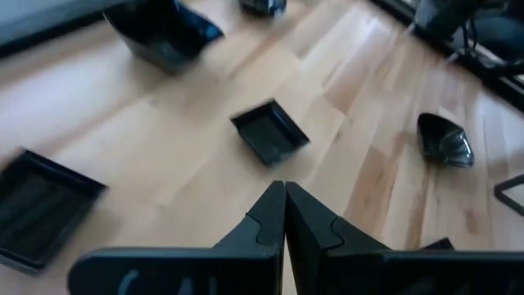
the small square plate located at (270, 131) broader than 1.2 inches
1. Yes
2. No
1
